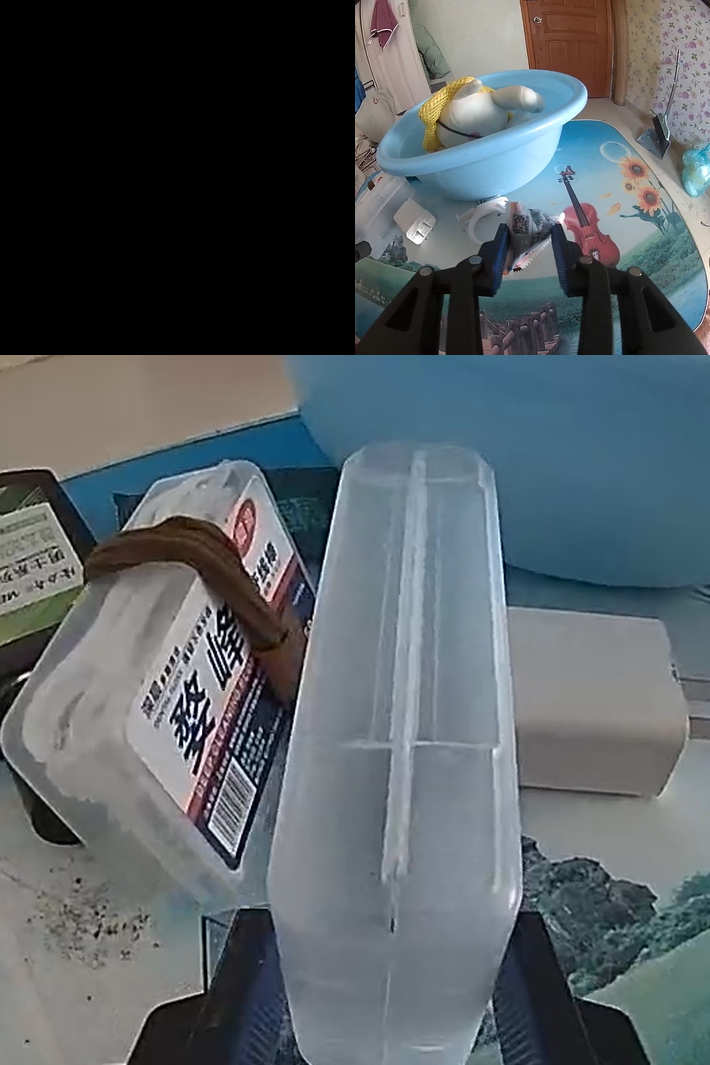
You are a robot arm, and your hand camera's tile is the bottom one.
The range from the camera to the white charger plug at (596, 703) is 165 mm.
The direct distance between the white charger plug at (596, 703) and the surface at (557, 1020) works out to 91 mm.
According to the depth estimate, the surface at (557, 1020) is 85 mm from the camera.
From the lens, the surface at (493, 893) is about 94 mm away.
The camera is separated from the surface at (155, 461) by 265 mm.
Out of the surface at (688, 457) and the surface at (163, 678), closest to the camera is the surface at (163, 678).
